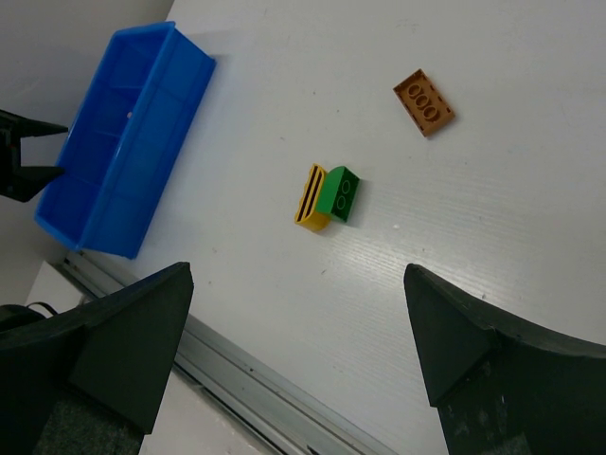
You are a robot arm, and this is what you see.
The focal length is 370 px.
Can you tell me which is farther away, the brown-orange brick at <424, 101> or pixel <508, 318>? Answer in JSON.
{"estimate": "brown-orange brick at <424, 101>"}
Depth check: which is nearer the camera, pixel <223, 296> or the yellow brick at <311, 198>? Answer in JSON.
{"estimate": "yellow brick at <311, 198>"}
If you measured from the camera, would pixel <282, 172> or the green brick at <340, 193> be closer? Answer in JSON.
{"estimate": "green brick at <340, 193>"}
What is the Euclidean distance between the brown-orange brick at <424, 101> and pixel <490, 296> (mm)? Answer in JSON.
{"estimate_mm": 184}
What's the range from the camera to pixel <337, 42> (mm)? Answer in JSON.
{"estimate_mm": 441}
Okay, pixel <285, 243> versus pixel <138, 352>: which one's closer to the camera? Answer in JSON.
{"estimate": "pixel <138, 352>"}
